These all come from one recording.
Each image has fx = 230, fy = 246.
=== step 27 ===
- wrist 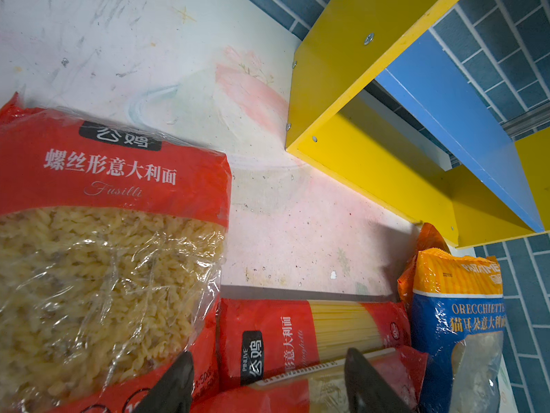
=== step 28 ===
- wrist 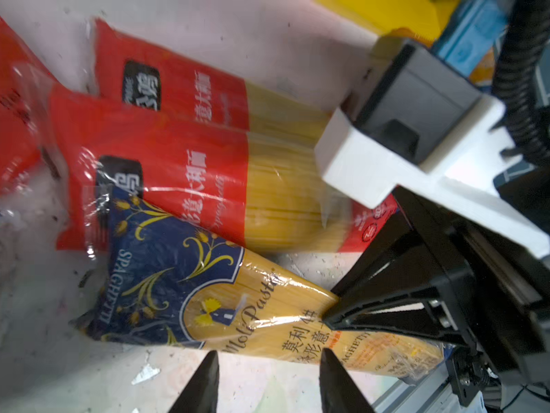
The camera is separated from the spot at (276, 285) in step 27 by 25.5 centimeters.
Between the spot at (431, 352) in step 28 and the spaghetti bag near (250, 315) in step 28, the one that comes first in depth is the spaghetti bag near (250, 315) in step 28.
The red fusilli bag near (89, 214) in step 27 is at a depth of 13.8 centimeters.
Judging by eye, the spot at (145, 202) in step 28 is 11.4 centimeters from the camera.
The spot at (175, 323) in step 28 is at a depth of 11.7 centimeters.
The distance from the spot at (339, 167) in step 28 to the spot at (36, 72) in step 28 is 15.7 centimeters.
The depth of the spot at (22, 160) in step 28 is 11.4 centimeters.
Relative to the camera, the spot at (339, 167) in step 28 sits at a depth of 7.1 centimeters.
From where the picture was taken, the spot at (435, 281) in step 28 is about 10.0 centimeters away.
